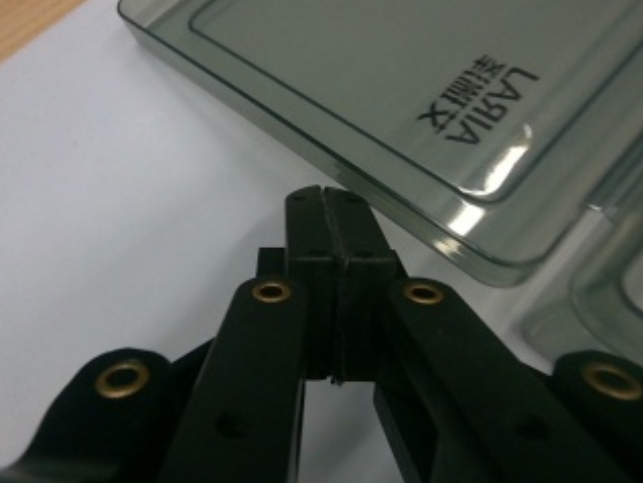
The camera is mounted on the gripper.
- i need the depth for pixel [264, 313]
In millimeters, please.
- 72 mm
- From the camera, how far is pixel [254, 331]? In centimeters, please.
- 6.7 cm
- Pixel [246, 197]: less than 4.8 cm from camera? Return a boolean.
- false
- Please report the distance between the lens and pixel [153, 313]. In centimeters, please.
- 10.8 cm
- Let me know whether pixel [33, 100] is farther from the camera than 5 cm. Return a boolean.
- true
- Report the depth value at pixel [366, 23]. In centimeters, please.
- 12.2 cm
